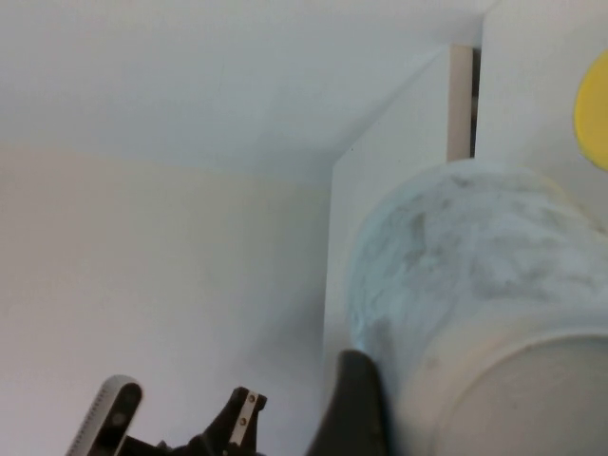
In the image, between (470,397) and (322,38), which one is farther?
(322,38)

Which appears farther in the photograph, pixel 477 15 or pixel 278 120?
pixel 278 120

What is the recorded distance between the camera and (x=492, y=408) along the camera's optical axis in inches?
3.35

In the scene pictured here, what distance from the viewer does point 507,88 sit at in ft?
1.631

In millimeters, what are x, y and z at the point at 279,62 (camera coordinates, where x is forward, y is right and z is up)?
(664, -19, 200)

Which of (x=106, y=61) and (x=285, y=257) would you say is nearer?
(x=106, y=61)

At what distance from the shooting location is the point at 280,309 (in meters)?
0.985

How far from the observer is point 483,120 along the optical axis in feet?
1.738

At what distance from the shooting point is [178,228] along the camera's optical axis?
96.1 centimetres

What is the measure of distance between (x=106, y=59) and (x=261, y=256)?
0.434 m

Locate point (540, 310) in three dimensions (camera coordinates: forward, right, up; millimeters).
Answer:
(87, 37, -11)

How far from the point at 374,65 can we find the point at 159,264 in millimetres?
488

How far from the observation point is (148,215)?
95.2 centimetres

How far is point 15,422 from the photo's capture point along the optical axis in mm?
848

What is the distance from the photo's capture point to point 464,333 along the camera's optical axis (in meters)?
0.089

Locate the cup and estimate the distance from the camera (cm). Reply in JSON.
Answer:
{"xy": [475, 313], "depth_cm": 9.0}

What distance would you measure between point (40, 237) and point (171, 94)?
342 mm
